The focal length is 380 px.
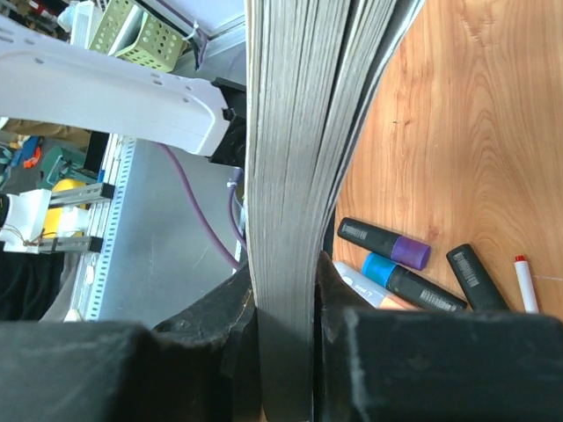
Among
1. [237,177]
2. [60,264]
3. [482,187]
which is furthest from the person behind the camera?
[60,264]

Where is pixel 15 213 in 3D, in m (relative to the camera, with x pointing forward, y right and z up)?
(0.925, -0.622, -0.005)

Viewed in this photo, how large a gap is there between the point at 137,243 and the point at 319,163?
0.684m

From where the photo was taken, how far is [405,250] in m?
0.363

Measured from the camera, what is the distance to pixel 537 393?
0.094ft

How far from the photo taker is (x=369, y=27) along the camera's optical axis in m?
0.060

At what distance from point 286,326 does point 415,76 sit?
1.340 ft

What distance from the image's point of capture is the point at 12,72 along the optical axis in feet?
0.867

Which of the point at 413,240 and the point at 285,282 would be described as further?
the point at 413,240

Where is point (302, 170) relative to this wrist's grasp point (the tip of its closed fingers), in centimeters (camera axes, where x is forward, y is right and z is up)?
(-7.9, -0.1, 2.5)

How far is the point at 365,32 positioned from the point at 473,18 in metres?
0.427

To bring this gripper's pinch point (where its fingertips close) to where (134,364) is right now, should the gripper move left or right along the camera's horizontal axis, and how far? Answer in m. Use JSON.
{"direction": "left", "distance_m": 0.019}

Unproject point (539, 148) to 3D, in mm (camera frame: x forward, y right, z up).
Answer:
(322, 233, 57)

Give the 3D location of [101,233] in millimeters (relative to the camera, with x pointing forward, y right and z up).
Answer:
(786, -361, -45)

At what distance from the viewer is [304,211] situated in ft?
0.245

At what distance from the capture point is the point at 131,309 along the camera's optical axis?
65.7 centimetres

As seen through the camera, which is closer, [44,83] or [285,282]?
[285,282]

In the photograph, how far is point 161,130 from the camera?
13.59 inches

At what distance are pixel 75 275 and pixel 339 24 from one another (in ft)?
3.121

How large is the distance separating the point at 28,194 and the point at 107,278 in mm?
420

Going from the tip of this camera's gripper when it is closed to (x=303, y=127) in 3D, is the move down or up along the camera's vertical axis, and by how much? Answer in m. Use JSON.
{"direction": "up", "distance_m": 0.032}

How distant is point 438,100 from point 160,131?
28.7cm

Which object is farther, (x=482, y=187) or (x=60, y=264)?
(x=60, y=264)

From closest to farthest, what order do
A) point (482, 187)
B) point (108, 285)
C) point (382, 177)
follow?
point (482, 187) → point (382, 177) → point (108, 285)

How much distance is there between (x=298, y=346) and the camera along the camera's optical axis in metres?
0.090

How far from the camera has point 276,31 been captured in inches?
2.39

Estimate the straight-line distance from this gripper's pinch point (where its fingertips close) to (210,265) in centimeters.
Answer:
42.7
